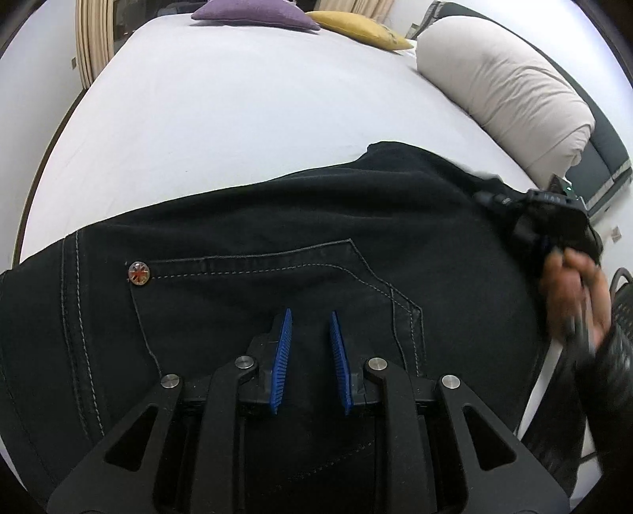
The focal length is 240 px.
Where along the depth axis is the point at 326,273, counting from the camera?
It's roughly 0.133 metres from the lens.
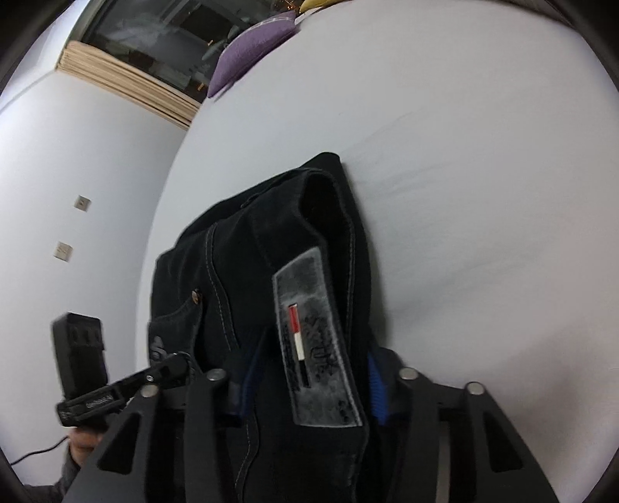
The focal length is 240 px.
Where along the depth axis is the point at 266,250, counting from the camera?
It's roughly 0.122 metres from the lens.
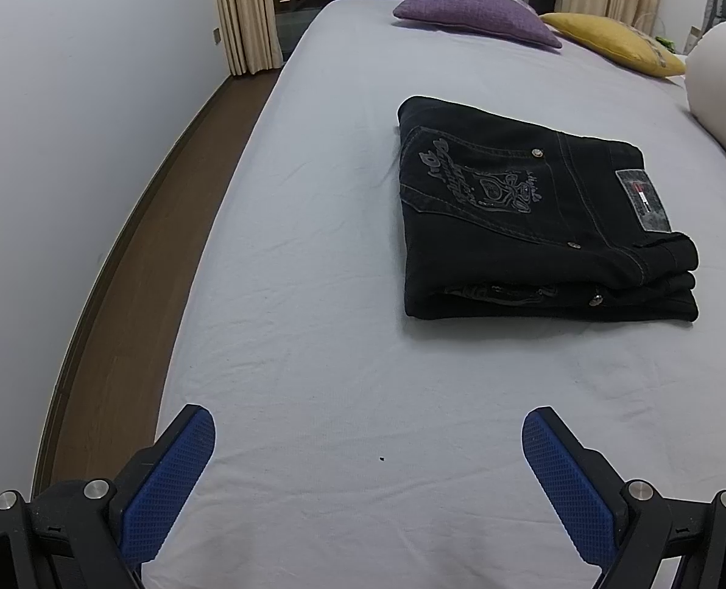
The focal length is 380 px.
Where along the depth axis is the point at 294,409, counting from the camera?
It's roughly 0.202 metres from the lens.
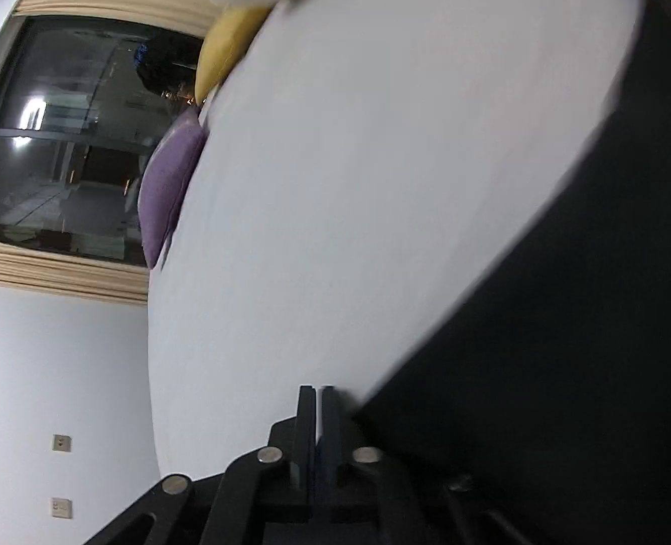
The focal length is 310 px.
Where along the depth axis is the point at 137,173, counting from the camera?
It's roughly 2.415 metres from the lens.
